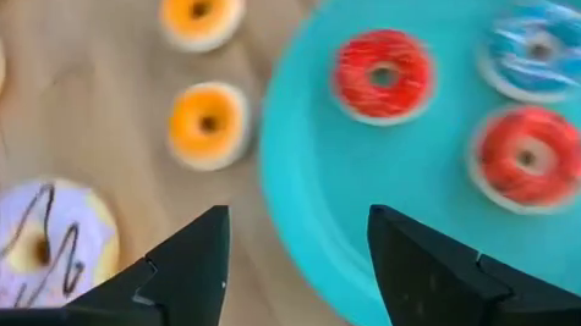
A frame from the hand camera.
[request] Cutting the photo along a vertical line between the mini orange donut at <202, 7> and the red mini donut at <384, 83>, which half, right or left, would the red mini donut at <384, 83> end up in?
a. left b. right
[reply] b
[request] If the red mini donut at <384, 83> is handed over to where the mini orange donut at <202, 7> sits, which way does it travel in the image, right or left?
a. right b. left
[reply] b
